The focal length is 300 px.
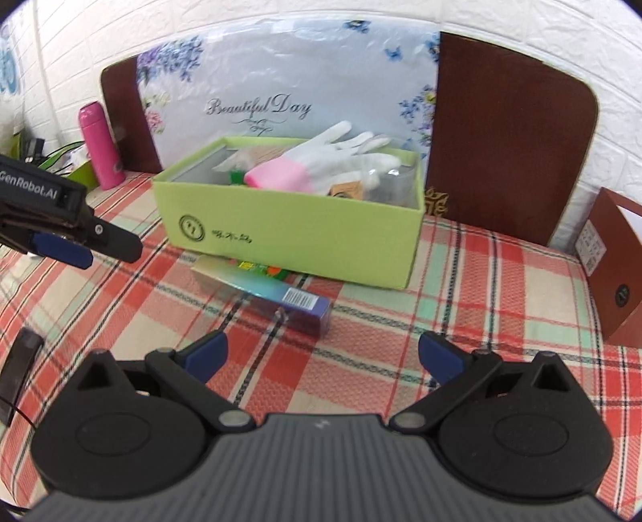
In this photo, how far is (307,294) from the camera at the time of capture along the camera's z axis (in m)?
0.258

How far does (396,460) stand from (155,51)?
1.857 ft

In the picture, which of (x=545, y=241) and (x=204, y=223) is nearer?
(x=204, y=223)

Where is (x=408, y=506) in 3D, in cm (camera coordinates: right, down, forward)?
(1.3, 3.8, 3.3)

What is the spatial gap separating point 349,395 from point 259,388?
0.077 m

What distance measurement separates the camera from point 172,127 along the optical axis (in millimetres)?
439

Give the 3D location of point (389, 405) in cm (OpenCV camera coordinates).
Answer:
(5.6, 12.1, 22.1)

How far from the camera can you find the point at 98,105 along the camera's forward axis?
0.418 m

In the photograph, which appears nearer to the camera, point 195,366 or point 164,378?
point 164,378

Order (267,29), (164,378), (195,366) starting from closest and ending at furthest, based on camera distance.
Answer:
1. (164,378)
2. (195,366)
3. (267,29)

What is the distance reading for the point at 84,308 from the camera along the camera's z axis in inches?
11.50

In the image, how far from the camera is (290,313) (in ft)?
0.843

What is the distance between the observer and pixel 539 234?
13.31 inches

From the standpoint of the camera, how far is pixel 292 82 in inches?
13.05

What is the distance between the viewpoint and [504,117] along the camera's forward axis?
0.268 metres

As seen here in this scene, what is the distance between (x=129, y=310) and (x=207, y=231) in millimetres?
137

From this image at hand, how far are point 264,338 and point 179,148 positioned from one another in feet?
1.299

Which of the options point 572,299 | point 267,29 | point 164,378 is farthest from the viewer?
point 267,29

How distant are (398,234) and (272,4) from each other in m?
0.339

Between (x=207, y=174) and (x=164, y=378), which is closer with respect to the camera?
(x=164, y=378)

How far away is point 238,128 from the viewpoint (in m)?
0.407

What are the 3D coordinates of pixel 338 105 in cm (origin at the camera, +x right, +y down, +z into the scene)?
(2.1, -19.1, 33.5)

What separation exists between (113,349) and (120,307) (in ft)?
0.190
